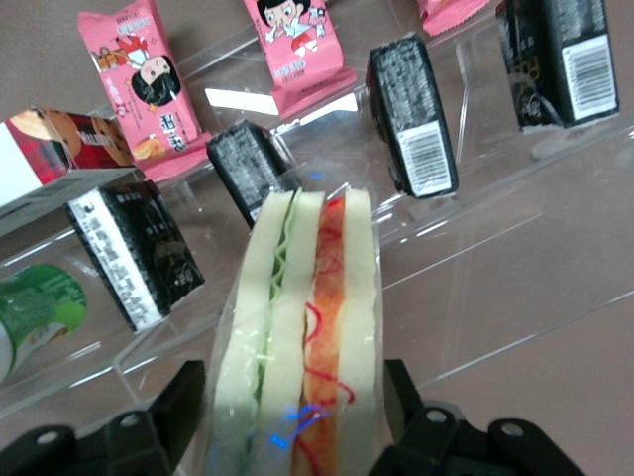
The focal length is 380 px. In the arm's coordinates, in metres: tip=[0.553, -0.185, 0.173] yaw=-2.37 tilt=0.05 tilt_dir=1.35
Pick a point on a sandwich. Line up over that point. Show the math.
Sandwich: pixel (301, 318)
Spot straight below the gripper: (297, 369)
Error right in the image ≈ 0.005 m
Error up in the image ≈ 0.028 m
Image right, in the arm's axes = (cos(yaw), sin(yaw)) = (cos(-2.37), sin(-2.37)) = (-0.717, -0.697)
Image up, in the arm's axes = (-sin(yaw), cos(yaw)) = (0.697, -0.717)
Move = error right × image right + error up × image up = 0.005 × (-0.717, -0.697) + 0.028 × (0.697, -0.717) = (0.016, -0.024) m
Goal = tip + move = (0.553, -0.185) + (0.016, -0.024) = (0.569, -0.209) m
Length of the move = √(0.016² + (-0.024)²) = 0.029 m
Lined up to begin with (within 0.02 m)? 0.029 ≥ 0.02, so no
